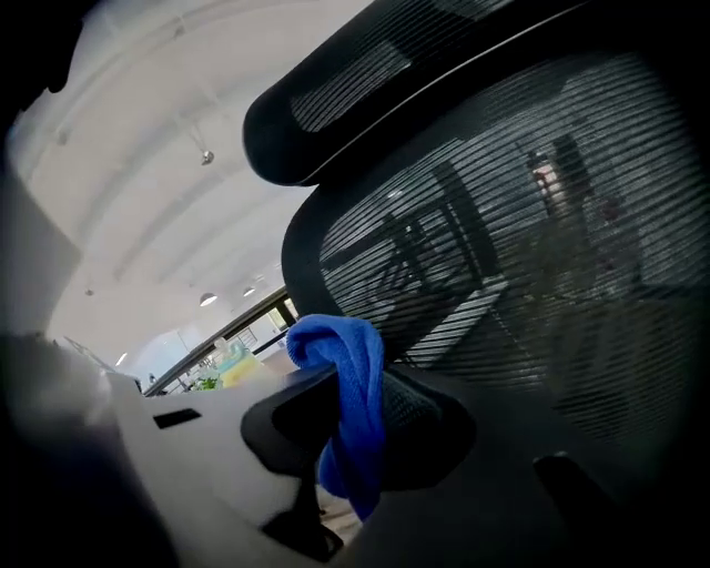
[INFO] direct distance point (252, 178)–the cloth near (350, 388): 4.003 meters.
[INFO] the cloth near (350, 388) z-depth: 0.090 meters.
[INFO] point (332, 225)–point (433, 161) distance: 0.090 meters.
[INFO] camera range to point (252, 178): 2.713 meters.
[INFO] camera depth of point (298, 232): 0.165 meters.
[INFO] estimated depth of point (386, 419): 0.087 meters.
